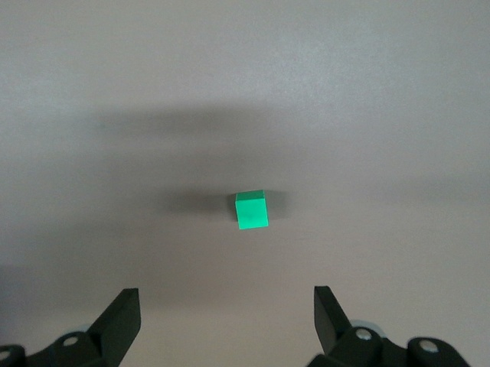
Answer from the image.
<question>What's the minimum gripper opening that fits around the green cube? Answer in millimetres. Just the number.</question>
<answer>37</answer>
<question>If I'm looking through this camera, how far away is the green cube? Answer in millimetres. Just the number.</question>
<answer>351</answer>
